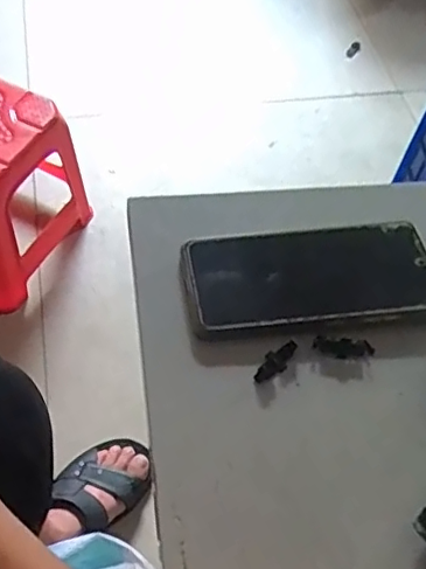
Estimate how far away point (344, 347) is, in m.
0.410
